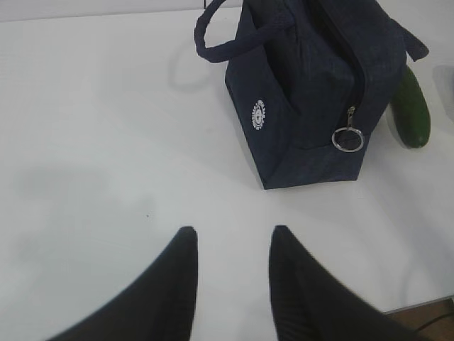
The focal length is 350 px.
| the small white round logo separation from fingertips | 0.29m |
